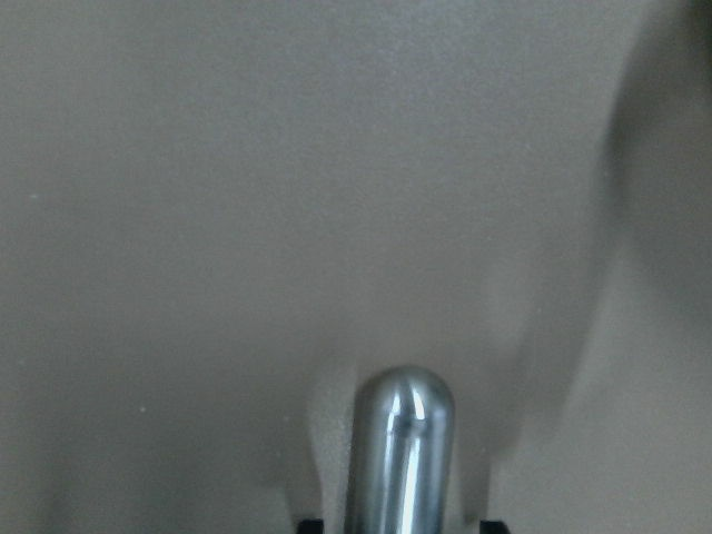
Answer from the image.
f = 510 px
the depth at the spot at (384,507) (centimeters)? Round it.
14
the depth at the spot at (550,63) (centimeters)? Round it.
14
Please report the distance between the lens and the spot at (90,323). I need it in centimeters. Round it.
14
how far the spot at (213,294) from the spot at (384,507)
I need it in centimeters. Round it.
7
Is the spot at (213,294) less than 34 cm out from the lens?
Yes
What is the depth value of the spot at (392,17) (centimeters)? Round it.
13
